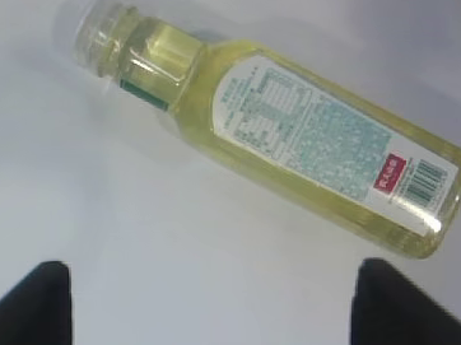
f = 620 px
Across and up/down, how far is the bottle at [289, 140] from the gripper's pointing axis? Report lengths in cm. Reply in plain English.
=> Shift 3.9 cm right and 3.3 cm down.
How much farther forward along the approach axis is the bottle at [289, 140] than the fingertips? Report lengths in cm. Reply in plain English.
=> I'd say 17.2 cm.
